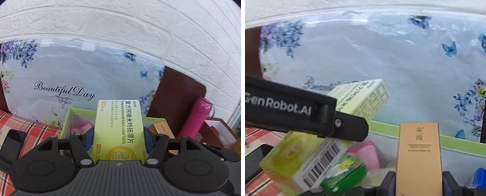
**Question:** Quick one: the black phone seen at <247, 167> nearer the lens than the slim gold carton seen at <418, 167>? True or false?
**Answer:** False.

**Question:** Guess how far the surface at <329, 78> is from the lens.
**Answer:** 40.6 cm.

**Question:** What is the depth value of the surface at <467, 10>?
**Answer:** 26.5 cm.

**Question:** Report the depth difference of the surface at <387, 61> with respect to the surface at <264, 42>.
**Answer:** -17.3 cm.

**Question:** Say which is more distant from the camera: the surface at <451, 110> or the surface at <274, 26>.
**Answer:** The surface at <274, 26>.

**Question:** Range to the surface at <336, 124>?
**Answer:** 14.8 cm.

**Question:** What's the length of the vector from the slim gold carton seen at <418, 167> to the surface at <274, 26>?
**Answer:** 45.8 cm.

